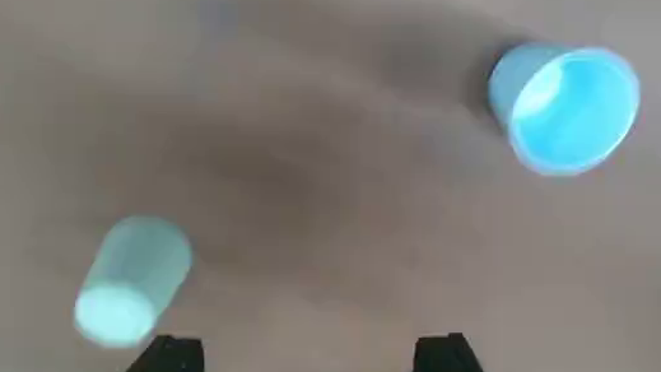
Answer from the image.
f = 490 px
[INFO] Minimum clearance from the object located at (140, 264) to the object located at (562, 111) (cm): 26.5
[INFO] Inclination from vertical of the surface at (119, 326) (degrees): 87
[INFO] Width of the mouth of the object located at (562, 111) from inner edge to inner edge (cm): 7.0
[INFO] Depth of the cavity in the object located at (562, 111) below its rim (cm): 7.5
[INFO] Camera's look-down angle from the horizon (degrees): 64
